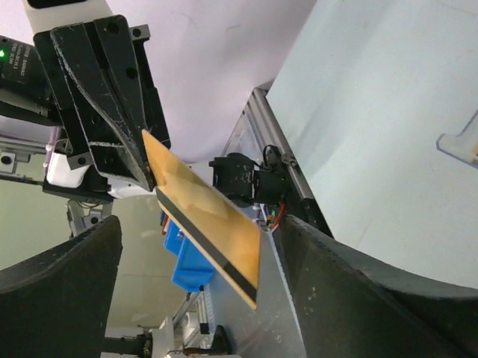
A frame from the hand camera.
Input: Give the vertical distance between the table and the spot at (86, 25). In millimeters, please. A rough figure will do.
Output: 373
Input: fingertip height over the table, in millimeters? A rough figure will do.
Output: 304
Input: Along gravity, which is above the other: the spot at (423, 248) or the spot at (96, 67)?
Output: spot at (96, 67)
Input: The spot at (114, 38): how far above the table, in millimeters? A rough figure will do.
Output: 355
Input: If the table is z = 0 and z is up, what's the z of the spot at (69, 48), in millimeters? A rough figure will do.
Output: 380
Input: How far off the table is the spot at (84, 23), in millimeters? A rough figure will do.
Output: 374
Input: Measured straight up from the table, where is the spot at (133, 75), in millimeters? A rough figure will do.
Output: 338
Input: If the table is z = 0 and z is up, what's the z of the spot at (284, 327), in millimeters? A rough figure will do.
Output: 0
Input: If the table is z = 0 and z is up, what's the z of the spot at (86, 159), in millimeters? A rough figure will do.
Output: 360
